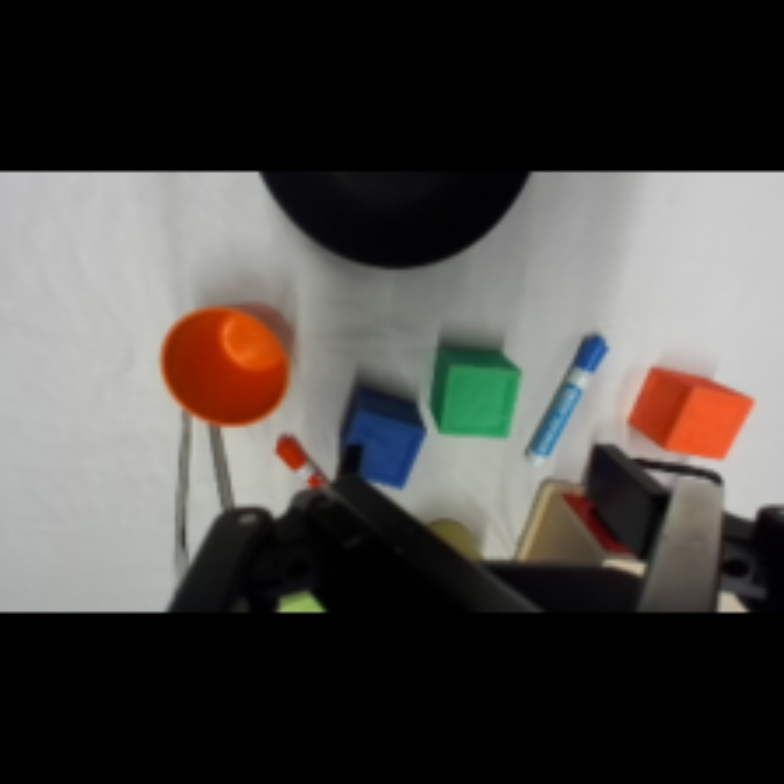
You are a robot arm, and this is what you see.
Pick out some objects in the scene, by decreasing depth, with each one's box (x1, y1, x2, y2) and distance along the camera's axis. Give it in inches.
metal tongs: [175, 413, 234, 581], 14.9 in
red marker: [276, 434, 329, 490], 14.4 in
blue marker: [528, 336, 609, 466], 13.7 in
orange cube: [630, 368, 756, 458], 13.0 in
orange cup: [161, 308, 290, 427], 13.0 in
blue cube: [343, 388, 427, 490], 12.8 in
green cube: [430, 350, 522, 438], 12.5 in
black bowl: [262, 172, 528, 270], 12.1 in

